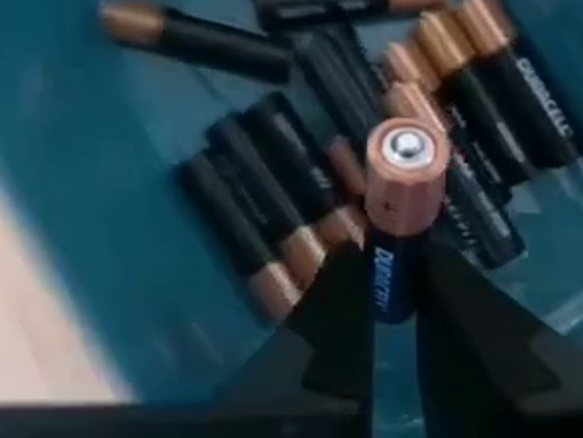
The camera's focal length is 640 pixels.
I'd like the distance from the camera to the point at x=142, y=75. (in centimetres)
14.9 cm.
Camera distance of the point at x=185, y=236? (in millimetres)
147 mm.
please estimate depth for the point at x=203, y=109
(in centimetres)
14.8 cm.
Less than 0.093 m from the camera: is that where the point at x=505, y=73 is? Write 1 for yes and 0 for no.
0
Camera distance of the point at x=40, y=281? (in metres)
0.160 m.
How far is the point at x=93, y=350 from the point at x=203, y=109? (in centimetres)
6.4 cm.
